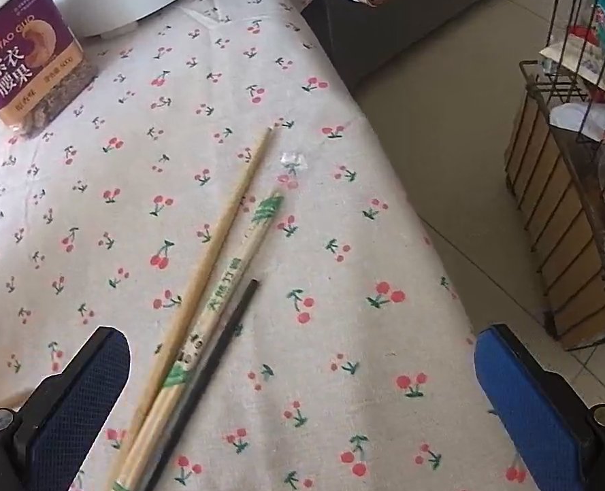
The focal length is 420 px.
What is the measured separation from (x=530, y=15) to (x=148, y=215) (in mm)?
867

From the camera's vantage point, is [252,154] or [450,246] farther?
[450,246]

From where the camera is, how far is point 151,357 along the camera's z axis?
203 mm

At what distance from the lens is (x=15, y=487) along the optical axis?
49 millimetres

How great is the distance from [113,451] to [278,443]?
88mm

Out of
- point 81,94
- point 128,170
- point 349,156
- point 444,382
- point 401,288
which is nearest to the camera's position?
point 444,382

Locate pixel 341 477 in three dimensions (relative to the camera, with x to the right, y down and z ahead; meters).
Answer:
(0.017, 0.102, 0.163)

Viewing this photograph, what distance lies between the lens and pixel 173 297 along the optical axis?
21.6 cm

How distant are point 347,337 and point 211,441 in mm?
82

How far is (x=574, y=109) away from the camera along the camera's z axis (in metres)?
0.302

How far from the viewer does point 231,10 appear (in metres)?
0.319

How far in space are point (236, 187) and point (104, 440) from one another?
159 mm

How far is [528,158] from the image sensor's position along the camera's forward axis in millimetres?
424

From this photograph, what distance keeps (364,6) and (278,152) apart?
1.266 ft

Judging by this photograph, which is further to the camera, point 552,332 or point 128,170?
point 552,332

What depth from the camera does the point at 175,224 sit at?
0.236m

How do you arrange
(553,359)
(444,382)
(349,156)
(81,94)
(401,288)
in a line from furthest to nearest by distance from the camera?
(553,359)
(81,94)
(349,156)
(401,288)
(444,382)

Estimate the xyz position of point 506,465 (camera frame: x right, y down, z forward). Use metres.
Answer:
(0.090, 0.100, 0.152)

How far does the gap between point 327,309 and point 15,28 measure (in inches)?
11.46

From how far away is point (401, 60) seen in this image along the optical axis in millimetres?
664

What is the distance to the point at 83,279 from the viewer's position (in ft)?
0.755

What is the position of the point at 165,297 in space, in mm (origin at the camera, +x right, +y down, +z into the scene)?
(-74, 29, 217)
